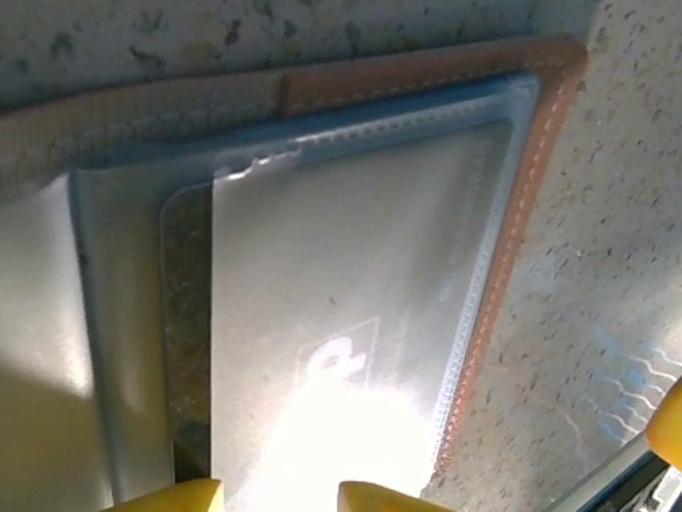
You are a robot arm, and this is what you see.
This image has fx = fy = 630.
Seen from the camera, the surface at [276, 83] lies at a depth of three inches.
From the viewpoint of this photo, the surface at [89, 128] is two inches away.
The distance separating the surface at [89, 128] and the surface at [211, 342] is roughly one inch.
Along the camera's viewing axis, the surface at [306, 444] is four inches out.
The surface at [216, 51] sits three inches from the camera.
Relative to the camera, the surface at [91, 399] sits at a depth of three inches.
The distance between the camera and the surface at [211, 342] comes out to three inches.
